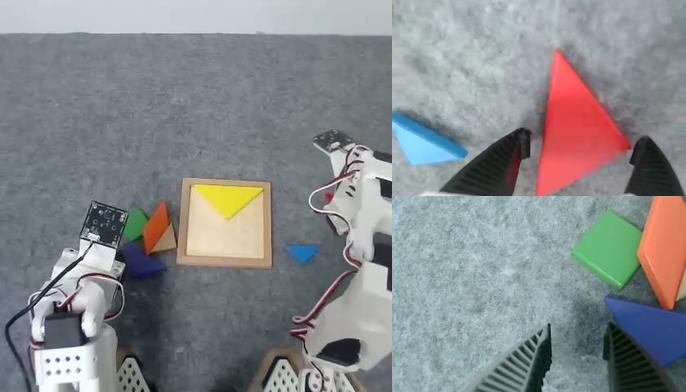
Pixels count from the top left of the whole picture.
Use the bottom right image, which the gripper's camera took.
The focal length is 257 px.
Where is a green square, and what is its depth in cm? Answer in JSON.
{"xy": [607, 249], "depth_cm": 13.3}
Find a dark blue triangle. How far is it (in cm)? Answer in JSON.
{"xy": [670, 331], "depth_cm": 12.1}
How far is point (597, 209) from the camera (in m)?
0.150
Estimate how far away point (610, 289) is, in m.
0.141
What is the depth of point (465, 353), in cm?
15.6
